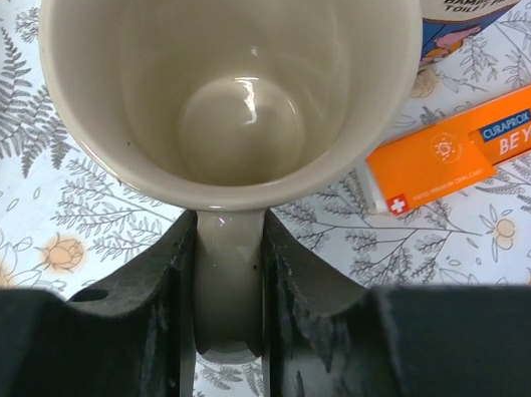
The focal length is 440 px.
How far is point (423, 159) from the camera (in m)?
0.225
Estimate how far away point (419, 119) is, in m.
0.264
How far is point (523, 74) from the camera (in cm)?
27.0
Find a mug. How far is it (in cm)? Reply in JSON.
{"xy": [231, 25], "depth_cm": 15.8}
